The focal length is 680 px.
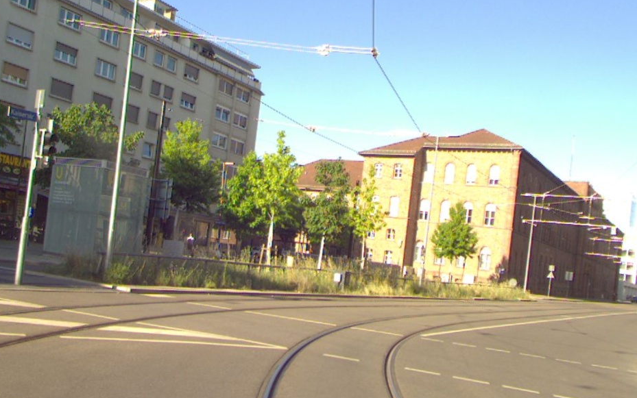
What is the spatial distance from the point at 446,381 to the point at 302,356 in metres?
2.24

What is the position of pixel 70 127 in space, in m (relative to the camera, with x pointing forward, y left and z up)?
(40.09, 14.95, 4.18)

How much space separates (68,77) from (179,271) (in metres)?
37.8

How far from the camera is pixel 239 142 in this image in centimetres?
7351

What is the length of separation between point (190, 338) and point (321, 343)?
2756mm

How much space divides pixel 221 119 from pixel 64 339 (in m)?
62.8

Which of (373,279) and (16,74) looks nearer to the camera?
(373,279)

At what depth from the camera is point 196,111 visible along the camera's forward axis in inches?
2649

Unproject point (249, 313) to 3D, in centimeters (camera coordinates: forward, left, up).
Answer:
(1675, 173, -277)

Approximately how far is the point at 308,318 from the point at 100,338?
8116 millimetres

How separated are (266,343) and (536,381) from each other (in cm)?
448

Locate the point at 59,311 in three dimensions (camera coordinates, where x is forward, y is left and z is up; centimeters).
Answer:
(1219, 483, -202)

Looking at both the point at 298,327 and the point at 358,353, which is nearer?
the point at 358,353

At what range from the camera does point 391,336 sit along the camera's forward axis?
15.3 m

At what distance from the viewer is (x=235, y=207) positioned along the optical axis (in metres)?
50.4

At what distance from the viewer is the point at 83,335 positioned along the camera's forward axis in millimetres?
9799

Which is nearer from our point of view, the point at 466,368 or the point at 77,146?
the point at 466,368

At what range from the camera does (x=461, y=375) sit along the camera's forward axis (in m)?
10.6

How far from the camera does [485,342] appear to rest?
1706 cm

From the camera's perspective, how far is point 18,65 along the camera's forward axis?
4926 cm

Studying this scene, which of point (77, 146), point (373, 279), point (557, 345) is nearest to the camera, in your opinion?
point (557, 345)

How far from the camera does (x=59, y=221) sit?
29911 millimetres

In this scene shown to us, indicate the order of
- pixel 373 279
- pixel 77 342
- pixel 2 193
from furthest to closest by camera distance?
pixel 2 193 → pixel 373 279 → pixel 77 342
